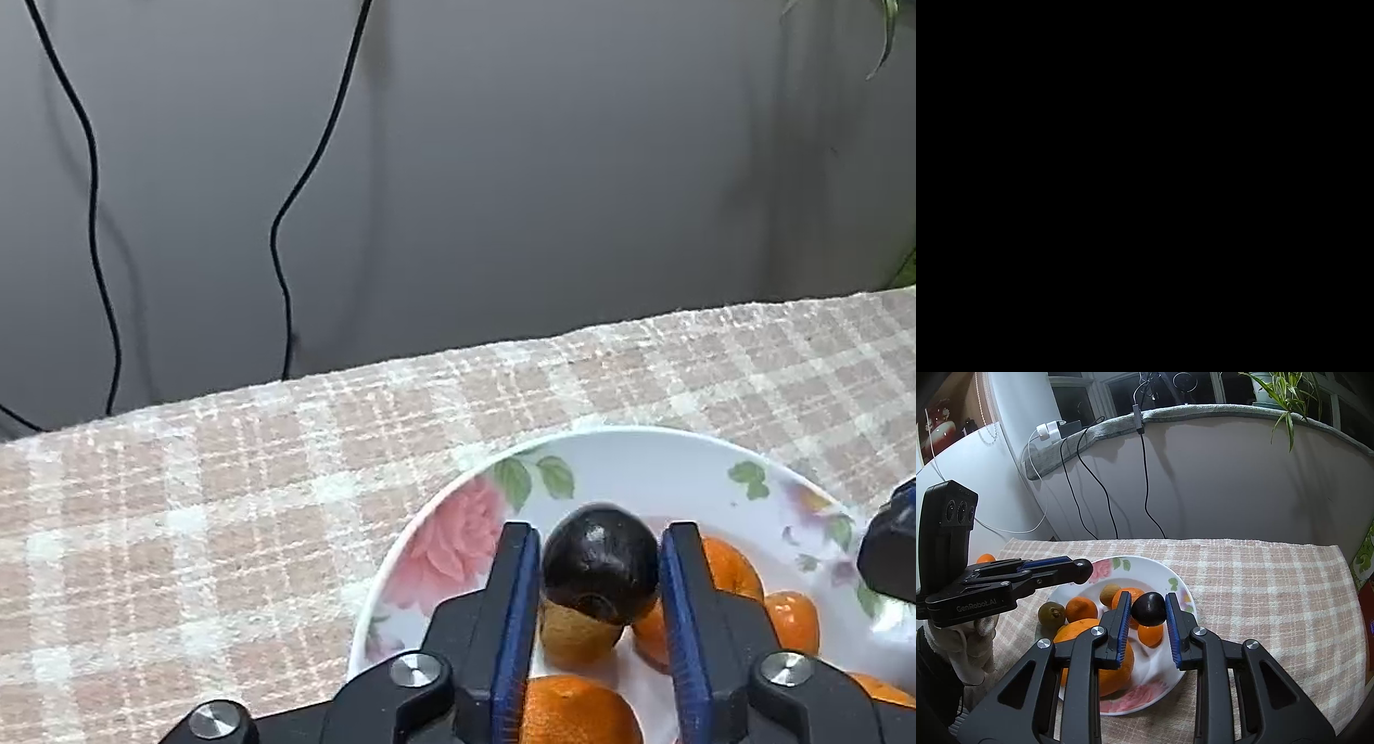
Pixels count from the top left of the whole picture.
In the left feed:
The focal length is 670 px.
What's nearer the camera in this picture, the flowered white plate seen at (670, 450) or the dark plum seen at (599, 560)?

the dark plum

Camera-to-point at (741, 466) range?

roughly 201 millimetres

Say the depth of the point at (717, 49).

roughly 398 millimetres

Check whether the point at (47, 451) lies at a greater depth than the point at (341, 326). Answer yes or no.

no

